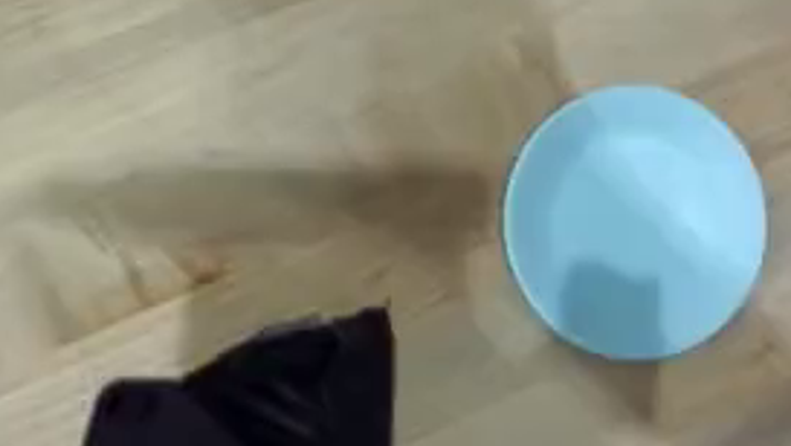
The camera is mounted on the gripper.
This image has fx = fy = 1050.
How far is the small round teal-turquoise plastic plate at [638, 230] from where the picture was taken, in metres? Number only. 0.444
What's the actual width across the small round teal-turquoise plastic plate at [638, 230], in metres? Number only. 0.113
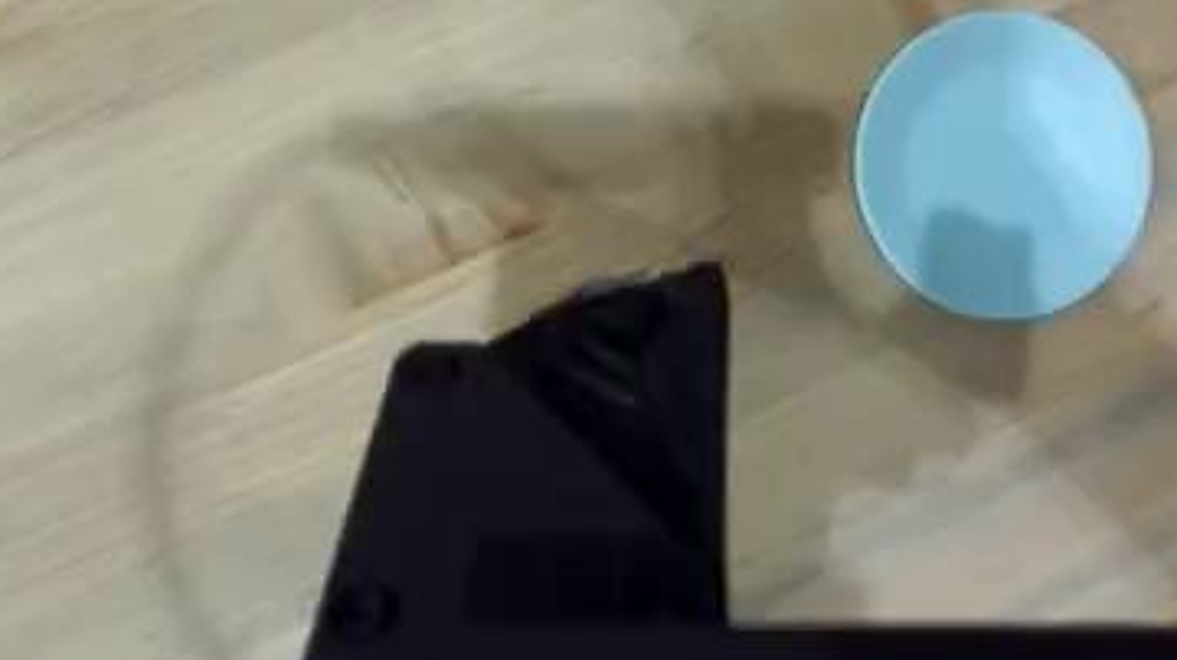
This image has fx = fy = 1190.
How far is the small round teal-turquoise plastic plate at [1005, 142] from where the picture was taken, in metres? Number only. 0.443
